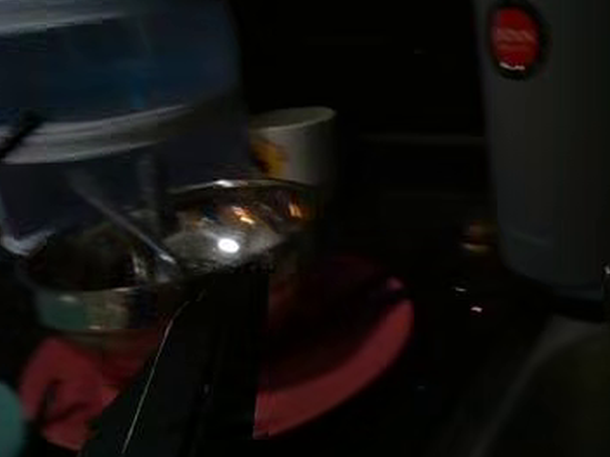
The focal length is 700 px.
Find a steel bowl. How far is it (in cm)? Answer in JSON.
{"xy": [70, 276], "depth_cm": 39.1}
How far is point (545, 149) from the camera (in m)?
0.408
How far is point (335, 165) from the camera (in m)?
0.625
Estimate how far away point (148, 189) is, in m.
0.461
